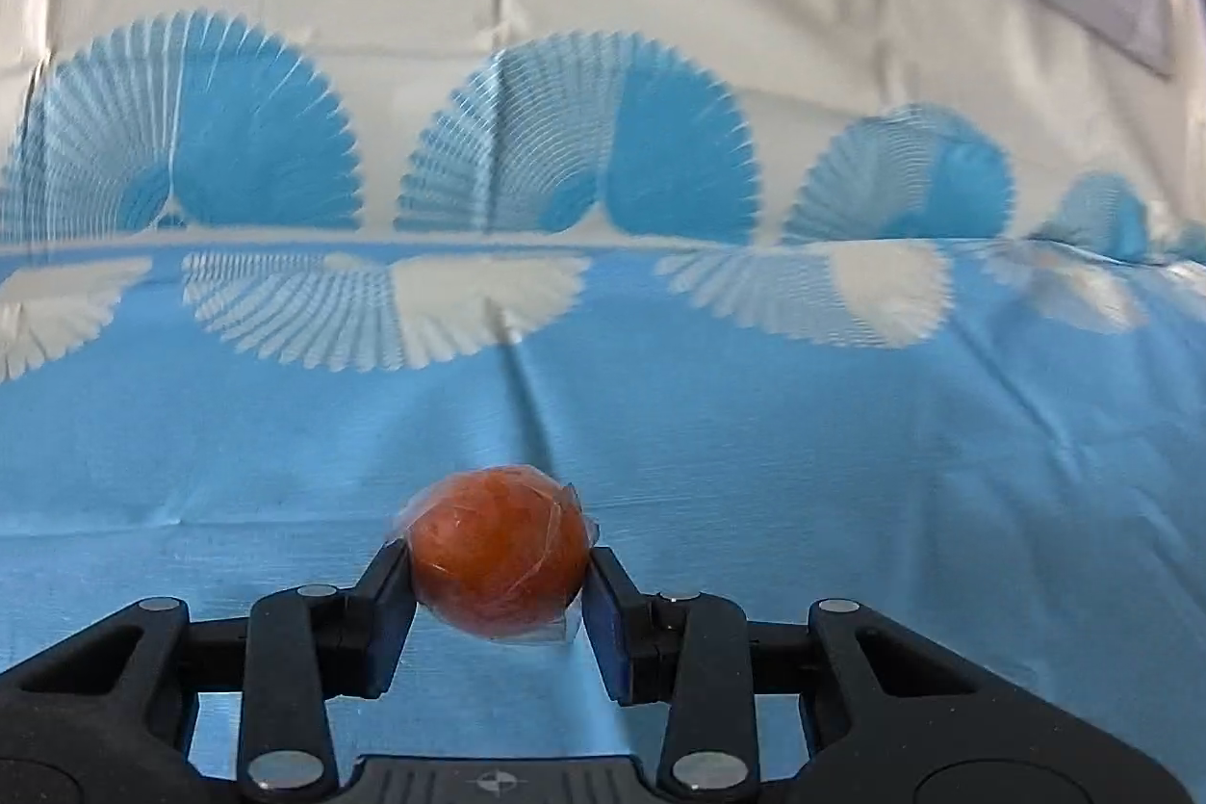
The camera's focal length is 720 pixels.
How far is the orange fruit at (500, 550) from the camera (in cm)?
12.8
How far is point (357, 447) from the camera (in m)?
0.325
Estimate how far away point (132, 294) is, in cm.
43.1
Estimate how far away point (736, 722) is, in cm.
6.5
